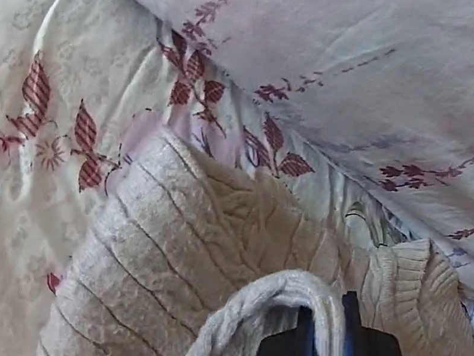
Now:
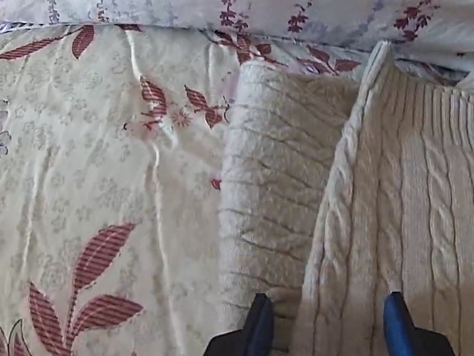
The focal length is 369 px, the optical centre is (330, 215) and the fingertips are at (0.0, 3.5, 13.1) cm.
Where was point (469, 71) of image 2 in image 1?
[420, 238]
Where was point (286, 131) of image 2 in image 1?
[163, 279]
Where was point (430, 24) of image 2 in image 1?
[419, 190]
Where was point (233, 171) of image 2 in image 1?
[71, 305]
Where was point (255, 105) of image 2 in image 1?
[137, 219]
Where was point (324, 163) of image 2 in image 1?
[192, 333]
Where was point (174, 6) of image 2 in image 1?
out of view
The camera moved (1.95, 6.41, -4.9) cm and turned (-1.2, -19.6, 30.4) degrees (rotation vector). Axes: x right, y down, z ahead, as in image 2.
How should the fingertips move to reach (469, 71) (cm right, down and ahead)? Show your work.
Same point in image 1: (420, 238)
Lens distortion: too large to triangulate
Depth by eye ≈ 23.6 cm
Right of the camera ≈ 9.9 cm
Down from the camera ≈ -10.2 cm
Offset = (right, down, depth) - fingertips = (9.9, -10.2, 23.6) - (0.0, 3.5, 13.1) = (9.9, -13.7, 10.5) cm
Would the fingertips close on that exact spot? no
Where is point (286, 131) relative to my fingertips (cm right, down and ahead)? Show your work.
Same point in image 1: (163, 279)
Lens distortion: noticeable, but triangulation still works here
Without the rotation = (163, 279) rotated by (1.2, 19.6, -30.4) degrees = (342, 306)
Parallax in y = 306 - 131 = 175 px
Pixels from centre = 306 - 215 = 91 px
Depth = (focal length · move down - pixels from centre · move ahead) / parallax = (369 · 6.41 - 91 · (-4.9)) / 175 = (2365.29 - (-445.9)) / 175 = 2811.19 / 175 = 16.1 cm
Right of the camera = (x - centre x) · depth / focal length = (286 - 330) · 16.1 / 369 = -1.9 cm
Down from the camera = (y - centre y) · depth / focal length = (131 - 215) · 16.1 / 369 = -3.7 cm
Offset = (right, down, depth) - fingertips = (-1.9, -3.7, 16.1) - (0.0, 3.5, 13.1) = (-1.9, -7.2, 3.0) cm
Would the fingertips close on that exact spot? no
